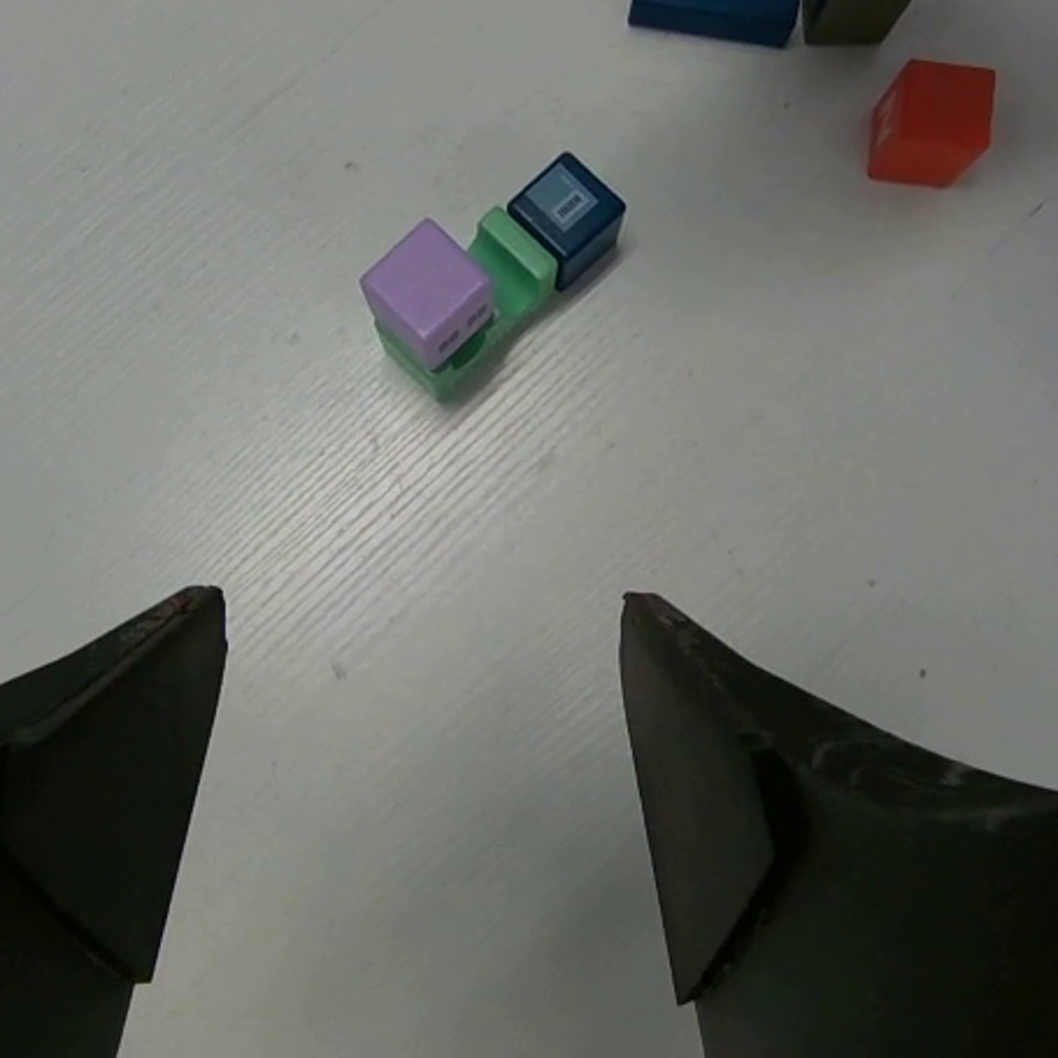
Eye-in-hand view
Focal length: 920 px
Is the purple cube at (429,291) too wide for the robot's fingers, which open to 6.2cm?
No

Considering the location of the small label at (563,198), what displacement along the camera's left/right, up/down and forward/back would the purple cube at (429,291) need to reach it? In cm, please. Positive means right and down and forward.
(4.5, -4.0, 3.4)

